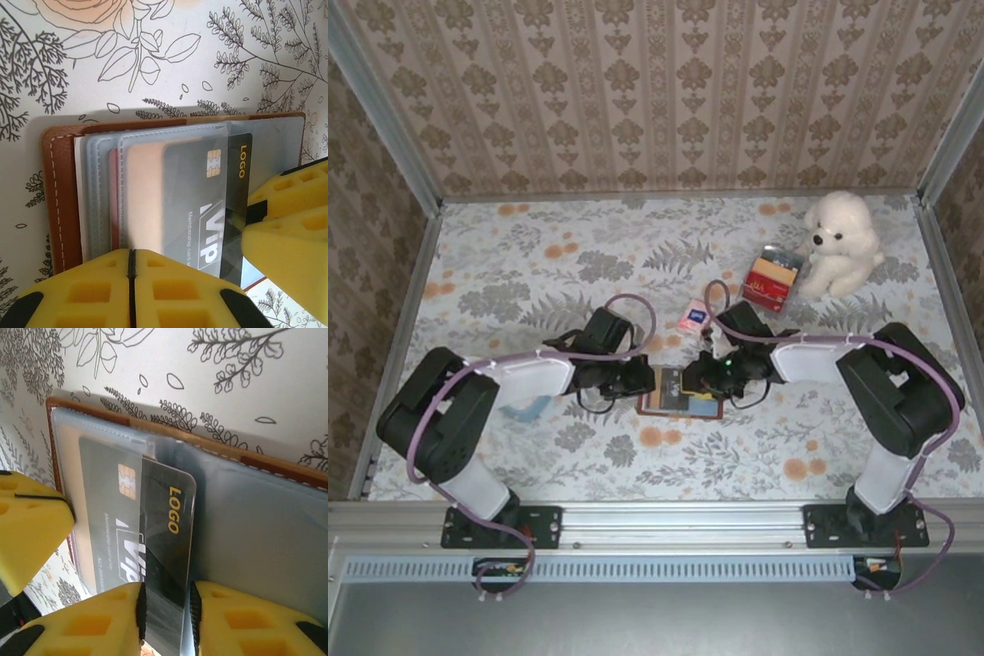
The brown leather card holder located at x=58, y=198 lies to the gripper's left.
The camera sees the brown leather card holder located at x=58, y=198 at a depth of 8.3 cm.
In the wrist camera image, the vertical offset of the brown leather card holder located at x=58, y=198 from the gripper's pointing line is 2.6 cm up.
